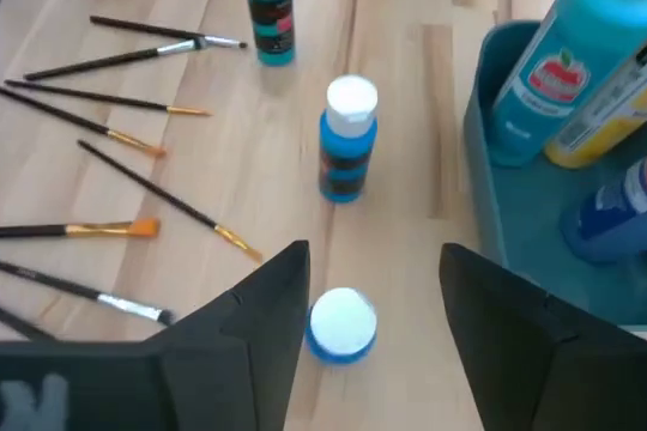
Operator: Suppose the yellow bottle at [636, 101] is to be moved into the blue bottle at [345, 323]'s column of the photo. Is the needed shift toward the left?
Robot: Yes
Operator: If the photo were flipped upside down, which of the blue bottle at [345, 323] or the yellow bottle at [636, 101] would end up nearer the top edge?
Robot: The blue bottle
Operator: In pixel coordinates where y counts downward from the top row, which of the blue bottle at [345, 323] or the yellow bottle at [636, 101] has the larger y value?
Robot: The blue bottle
Operator: Which way in the image should the yellow bottle at [636, 101] be dragged so it ends up nearer the blue bottle at [345, 323], right or left?
Robot: Left
